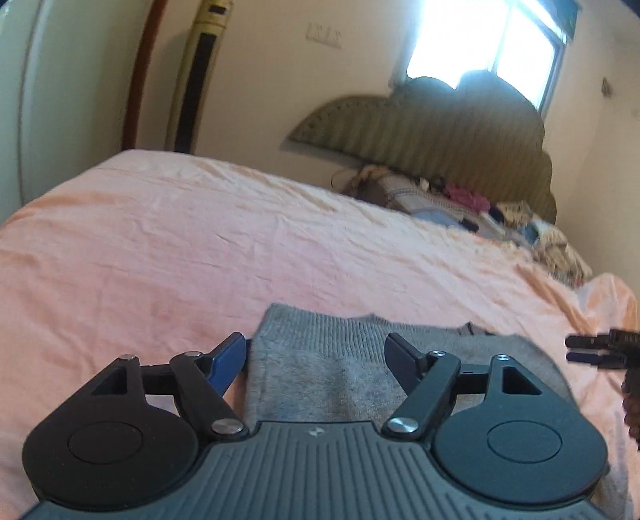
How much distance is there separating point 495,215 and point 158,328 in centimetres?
163.3

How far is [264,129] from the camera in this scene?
4.020 feet

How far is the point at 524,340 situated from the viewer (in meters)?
0.370

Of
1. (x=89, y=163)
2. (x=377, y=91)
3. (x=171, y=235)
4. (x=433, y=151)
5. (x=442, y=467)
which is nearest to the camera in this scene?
(x=442, y=467)

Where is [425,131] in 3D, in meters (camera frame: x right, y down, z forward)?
(0.546, -0.672, 1.306)

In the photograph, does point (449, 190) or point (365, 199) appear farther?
point (449, 190)

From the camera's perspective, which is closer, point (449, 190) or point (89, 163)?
point (89, 163)

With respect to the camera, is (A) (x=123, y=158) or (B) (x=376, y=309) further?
(A) (x=123, y=158)

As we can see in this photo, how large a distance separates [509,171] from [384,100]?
94.7 cm

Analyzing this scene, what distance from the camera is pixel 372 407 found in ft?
0.642

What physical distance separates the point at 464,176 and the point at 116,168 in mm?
1620

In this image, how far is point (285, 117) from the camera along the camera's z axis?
1213 millimetres

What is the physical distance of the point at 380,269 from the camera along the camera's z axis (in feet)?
1.442

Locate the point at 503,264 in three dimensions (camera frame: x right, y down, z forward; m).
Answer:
(0.490, -0.007, 0.669)

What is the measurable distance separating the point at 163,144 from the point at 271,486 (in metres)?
1.434

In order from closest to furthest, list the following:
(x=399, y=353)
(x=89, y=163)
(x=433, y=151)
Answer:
(x=399, y=353), (x=89, y=163), (x=433, y=151)

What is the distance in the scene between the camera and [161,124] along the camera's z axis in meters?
1.117

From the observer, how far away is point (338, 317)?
292 millimetres

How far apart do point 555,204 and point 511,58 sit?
1170 millimetres

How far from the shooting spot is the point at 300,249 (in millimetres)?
414

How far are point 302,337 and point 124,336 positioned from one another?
5.98 inches

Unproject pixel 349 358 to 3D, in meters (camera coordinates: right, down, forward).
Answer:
(0.028, 0.075, 0.238)

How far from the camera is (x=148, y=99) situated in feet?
3.423
